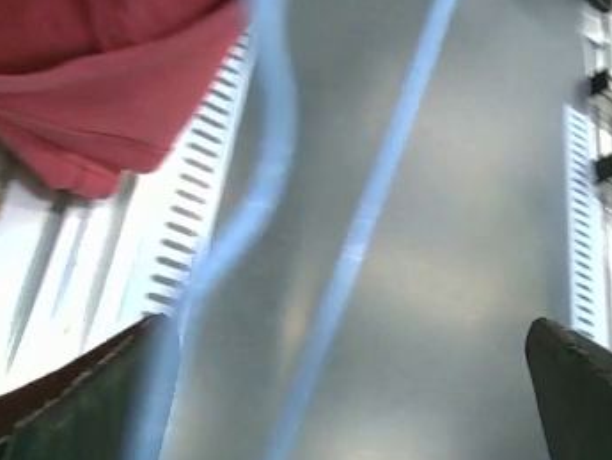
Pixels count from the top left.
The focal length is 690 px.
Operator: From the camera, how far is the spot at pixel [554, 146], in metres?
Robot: 0.65 metres
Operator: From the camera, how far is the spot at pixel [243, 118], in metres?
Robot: 0.45 metres
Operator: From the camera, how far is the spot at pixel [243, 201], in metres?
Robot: 0.43 metres
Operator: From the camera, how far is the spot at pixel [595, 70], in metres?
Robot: 0.74 metres
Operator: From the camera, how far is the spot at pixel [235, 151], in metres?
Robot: 0.44 metres
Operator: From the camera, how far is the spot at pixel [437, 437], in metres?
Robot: 0.46 metres
